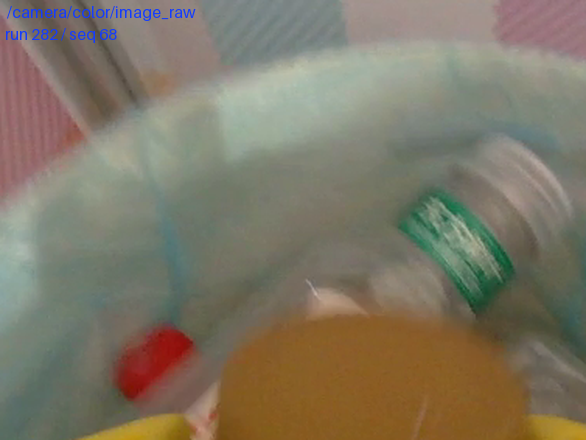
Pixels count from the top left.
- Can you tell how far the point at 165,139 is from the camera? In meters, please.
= 0.196
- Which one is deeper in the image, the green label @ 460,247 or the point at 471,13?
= point at 471,13
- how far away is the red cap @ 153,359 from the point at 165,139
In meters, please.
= 0.083
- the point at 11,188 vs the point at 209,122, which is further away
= point at 11,188
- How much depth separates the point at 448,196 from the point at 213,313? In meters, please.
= 0.037
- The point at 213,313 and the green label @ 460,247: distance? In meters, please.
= 0.102
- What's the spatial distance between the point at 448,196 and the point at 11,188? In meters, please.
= 0.269
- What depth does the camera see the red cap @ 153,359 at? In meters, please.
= 0.227
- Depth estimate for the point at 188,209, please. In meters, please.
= 0.214
